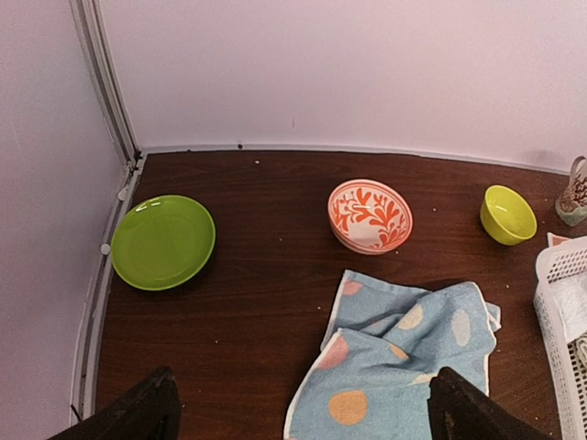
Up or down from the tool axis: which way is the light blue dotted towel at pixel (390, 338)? down
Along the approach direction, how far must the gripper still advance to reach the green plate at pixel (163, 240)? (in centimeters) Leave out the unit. 29.1
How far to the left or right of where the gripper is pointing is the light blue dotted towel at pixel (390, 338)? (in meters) 0.098 to the right
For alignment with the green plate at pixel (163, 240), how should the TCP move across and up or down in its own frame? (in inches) 7.7 to the left; 3.6 down
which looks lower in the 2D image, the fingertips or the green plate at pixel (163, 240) the fingertips
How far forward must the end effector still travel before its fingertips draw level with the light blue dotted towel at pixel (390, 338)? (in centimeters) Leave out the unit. 18.5
